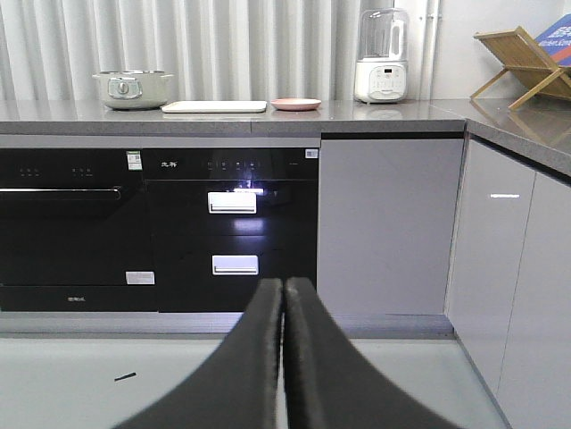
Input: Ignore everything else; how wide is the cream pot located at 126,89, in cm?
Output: I'd say 13.3 centimetres.
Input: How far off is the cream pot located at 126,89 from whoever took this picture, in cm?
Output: Depth: 159.6 centimetres.
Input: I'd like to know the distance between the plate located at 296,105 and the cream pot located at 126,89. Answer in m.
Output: Estimated: 0.615 metres.
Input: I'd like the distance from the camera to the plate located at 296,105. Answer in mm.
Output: I'd estimate 1600 millimetres.
